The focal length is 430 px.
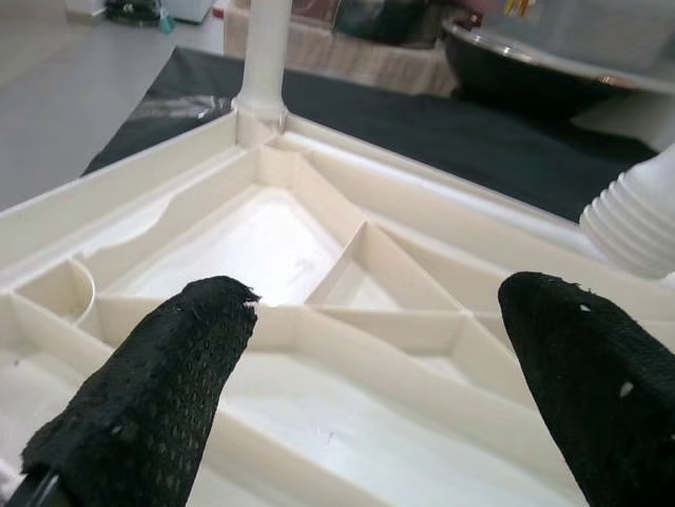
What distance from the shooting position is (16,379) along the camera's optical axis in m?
0.194

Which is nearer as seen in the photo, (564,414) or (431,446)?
(564,414)

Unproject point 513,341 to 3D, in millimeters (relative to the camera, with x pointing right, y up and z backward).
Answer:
(40, -21, -100)

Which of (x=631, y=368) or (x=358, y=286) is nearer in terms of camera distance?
(x=631, y=368)

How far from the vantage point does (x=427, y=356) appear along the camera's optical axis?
259mm

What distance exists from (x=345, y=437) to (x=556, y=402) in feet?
0.489

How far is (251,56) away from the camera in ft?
1.407

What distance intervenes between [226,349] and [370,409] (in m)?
0.160

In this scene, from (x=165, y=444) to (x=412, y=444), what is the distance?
0.180m

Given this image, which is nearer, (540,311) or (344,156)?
(540,311)

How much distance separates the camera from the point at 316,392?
0.229 m

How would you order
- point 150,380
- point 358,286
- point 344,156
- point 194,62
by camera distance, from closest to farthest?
point 150,380 < point 358,286 < point 344,156 < point 194,62

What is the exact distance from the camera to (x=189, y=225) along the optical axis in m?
0.316

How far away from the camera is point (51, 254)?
0.801ft

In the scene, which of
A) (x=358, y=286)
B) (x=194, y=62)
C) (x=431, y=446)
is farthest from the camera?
(x=194, y=62)

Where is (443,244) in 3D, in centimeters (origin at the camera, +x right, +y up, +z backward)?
(8.8, 0.6, -37.1)

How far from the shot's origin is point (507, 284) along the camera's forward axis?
10.4 centimetres

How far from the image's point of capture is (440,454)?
0.215 m

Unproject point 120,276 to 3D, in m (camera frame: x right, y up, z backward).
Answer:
(-0.130, -0.015, -0.251)

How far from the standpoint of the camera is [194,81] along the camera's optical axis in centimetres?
59.1

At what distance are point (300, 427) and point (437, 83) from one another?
0.974 metres

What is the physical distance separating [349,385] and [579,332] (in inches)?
6.98

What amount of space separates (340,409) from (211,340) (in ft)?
0.524
